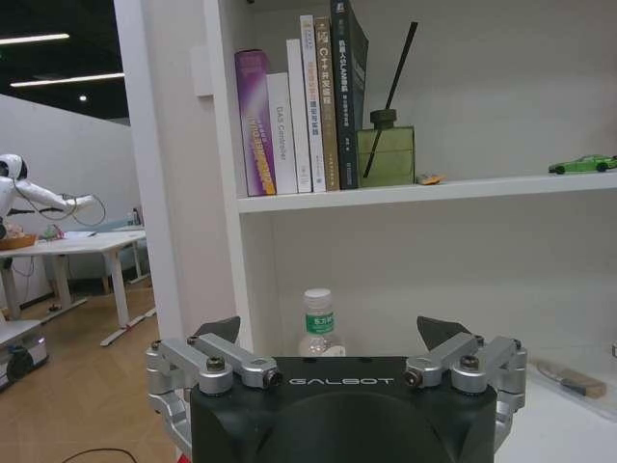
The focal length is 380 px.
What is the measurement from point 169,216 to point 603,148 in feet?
2.727

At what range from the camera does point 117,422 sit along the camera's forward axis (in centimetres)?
187.4

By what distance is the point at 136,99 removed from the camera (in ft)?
2.381

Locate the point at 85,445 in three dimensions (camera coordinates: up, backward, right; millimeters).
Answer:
(-952, -1721, -1027)

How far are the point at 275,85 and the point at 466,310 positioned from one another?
55.1 centimetres

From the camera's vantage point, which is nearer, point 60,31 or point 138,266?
point 138,266

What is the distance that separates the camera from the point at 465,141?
0.699 meters

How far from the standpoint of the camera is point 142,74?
71.7cm

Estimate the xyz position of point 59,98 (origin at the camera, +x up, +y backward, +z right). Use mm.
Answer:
(1935, -5261, -3507)

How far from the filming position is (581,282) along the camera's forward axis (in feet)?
2.376

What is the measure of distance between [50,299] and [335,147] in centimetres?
438.7

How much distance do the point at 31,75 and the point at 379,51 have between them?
6.415 metres

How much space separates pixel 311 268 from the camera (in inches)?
29.79

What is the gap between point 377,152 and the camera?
0.591m

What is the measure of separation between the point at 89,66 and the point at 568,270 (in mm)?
6323

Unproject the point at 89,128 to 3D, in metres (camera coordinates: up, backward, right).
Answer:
(1.281, -4.451, -2.610)

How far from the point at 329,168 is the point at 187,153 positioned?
1.134 ft

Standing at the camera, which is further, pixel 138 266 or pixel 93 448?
pixel 138 266

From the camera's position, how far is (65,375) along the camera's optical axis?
2383mm

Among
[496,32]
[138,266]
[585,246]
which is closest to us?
[496,32]

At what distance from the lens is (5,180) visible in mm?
2363

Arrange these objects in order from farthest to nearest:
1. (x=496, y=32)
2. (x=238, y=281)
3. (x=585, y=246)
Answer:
(x=585, y=246) > (x=496, y=32) > (x=238, y=281)

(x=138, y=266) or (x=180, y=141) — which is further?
(x=138, y=266)
